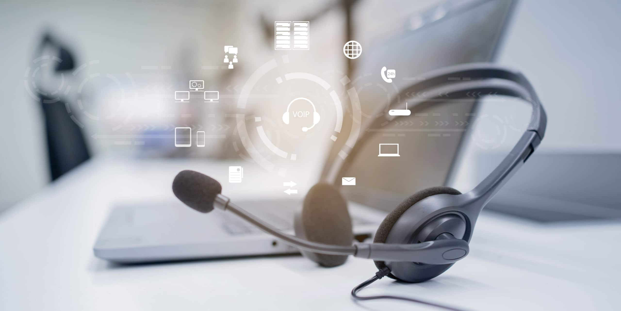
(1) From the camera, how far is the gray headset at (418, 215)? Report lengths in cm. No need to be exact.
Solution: 21
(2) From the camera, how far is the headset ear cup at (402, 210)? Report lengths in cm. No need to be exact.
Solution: 22
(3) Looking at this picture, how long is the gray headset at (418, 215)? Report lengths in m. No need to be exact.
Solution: 0.19
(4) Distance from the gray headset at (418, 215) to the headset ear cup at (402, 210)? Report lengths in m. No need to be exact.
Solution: 0.01
